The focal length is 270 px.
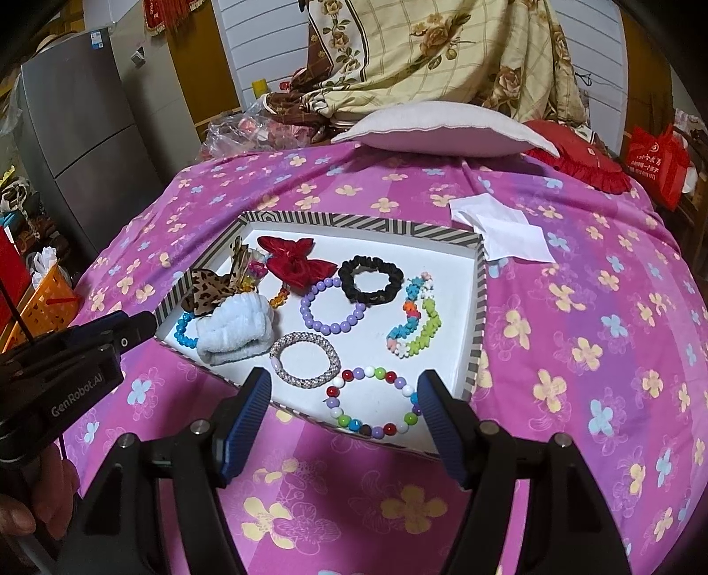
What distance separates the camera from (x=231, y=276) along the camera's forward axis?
0.992ft

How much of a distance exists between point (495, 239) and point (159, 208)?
2.514 ft

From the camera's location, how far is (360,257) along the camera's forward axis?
0.29 meters

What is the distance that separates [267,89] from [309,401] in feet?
4.09

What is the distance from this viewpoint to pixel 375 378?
21.6cm

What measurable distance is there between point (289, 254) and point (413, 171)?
316mm

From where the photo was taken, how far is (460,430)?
0.07m

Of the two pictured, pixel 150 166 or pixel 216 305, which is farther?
pixel 150 166

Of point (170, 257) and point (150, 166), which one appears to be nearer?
point (170, 257)

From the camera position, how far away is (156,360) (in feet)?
0.87

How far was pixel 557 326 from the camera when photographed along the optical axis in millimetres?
211

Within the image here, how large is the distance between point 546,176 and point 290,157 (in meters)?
0.60

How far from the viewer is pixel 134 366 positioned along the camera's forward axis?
0.26 metres

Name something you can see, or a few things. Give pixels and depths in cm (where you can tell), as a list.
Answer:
- multicolour bead bracelet [374,403]
- red cushion [579,159]
- shallow striped box [480,305]: 21.1 cm
- purple bead bracelet [332,307]
- flower-bead strand [413,321]
- black scrunchie [372,279]: 28.8 cm

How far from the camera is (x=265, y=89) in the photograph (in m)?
0.87

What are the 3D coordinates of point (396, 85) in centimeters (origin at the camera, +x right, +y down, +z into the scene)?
(17.9, -70.8, 66.0)

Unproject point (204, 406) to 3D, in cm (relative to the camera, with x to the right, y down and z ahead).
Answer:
(-13.0, 9.9, 22.1)

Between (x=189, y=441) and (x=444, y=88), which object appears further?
(x=444, y=88)
